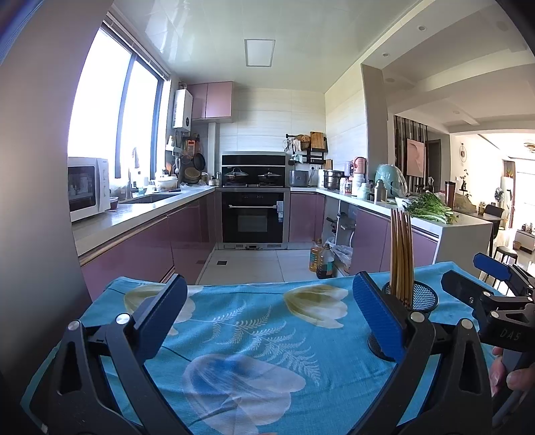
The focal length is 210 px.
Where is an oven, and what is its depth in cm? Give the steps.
Location: (255, 218)
Opposite edges: (220, 218), (289, 218)
Size in the image = 289 - 220 = 69 px
Physical size ≈ 82.9 cm
Distance from the camera = focal length × physical size / size in the image = 210 × 82.9 / 69 = 252.3 cm
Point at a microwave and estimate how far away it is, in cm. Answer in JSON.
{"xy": [95, 181], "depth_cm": 61.6}
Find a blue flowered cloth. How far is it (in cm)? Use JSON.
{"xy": [249, 358], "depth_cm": 23.2}
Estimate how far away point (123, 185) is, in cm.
119.2
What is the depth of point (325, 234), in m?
2.23
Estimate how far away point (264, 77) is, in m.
2.31
